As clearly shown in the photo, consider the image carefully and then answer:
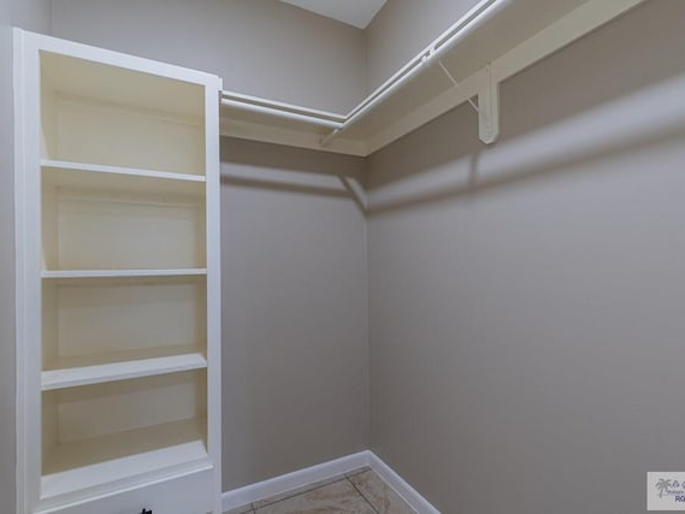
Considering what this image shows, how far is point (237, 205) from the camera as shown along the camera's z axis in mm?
1762

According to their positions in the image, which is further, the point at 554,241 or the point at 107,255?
the point at 107,255

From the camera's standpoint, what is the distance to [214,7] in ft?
5.50

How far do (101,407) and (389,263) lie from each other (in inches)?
59.6

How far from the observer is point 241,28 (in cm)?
174

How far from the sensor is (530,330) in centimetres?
116

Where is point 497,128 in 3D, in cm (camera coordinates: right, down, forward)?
(60, -50, 124)

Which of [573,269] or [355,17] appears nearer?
[573,269]

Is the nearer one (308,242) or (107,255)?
(107,255)

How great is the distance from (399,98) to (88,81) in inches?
49.6

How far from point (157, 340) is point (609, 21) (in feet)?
6.61

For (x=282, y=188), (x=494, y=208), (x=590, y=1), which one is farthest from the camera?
(x=282, y=188)

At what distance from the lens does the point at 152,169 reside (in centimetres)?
151

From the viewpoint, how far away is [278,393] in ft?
6.08

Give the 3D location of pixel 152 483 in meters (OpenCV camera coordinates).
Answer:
(-0.66, 0.78, 1.15)

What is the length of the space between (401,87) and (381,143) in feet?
2.12

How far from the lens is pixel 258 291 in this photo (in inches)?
71.2

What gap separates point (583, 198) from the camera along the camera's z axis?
999 mm

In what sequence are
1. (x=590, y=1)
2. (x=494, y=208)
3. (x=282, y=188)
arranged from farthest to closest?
(x=282, y=188) > (x=494, y=208) > (x=590, y=1)

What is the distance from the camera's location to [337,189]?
203 centimetres

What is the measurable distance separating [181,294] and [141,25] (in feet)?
4.09

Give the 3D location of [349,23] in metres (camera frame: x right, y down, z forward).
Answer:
(0.05, -1.45, 2.03)

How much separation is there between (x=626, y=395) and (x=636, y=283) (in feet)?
1.05
